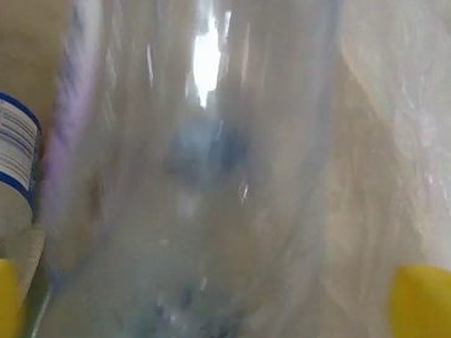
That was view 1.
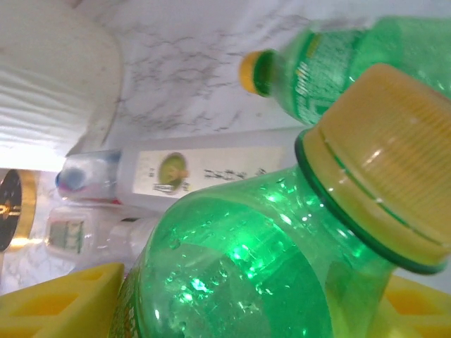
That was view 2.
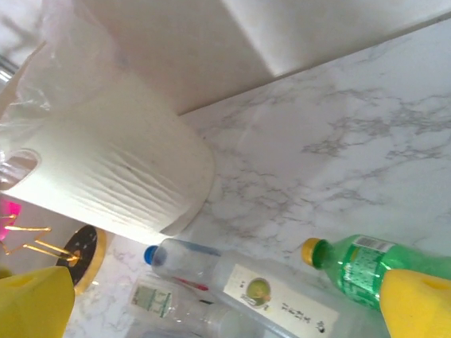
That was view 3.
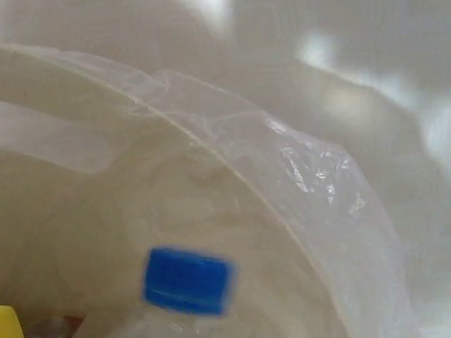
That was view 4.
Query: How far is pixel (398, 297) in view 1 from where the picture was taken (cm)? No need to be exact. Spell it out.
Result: ten centimetres
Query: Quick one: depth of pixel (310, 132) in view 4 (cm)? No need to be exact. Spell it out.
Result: twenty-nine centimetres
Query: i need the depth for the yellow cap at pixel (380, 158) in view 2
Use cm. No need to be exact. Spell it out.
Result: six centimetres
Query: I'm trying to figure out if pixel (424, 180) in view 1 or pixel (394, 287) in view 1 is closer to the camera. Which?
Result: pixel (394, 287) in view 1
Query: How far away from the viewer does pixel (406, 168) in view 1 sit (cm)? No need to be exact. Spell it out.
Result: fourteen centimetres
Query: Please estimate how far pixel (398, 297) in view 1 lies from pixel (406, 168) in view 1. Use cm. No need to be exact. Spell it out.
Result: five centimetres
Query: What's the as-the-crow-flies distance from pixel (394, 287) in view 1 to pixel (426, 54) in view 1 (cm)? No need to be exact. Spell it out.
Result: twenty-nine centimetres
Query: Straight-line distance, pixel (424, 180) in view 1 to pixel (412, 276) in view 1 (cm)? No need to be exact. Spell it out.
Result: five centimetres
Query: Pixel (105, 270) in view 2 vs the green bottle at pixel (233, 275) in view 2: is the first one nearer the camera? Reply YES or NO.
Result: NO
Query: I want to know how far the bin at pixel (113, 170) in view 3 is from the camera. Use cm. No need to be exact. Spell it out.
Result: forty centimetres
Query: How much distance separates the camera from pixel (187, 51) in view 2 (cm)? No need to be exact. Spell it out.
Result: twenty-nine centimetres
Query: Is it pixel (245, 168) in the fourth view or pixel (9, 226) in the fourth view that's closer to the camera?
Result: pixel (245, 168) in the fourth view
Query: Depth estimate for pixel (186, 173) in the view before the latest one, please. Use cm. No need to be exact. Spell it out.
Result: forty-nine centimetres
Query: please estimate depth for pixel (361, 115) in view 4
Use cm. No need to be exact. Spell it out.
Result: twenty-eight centimetres
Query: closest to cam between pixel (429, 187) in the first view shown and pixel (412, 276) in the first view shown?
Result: pixel (412, 276) in the first view shown
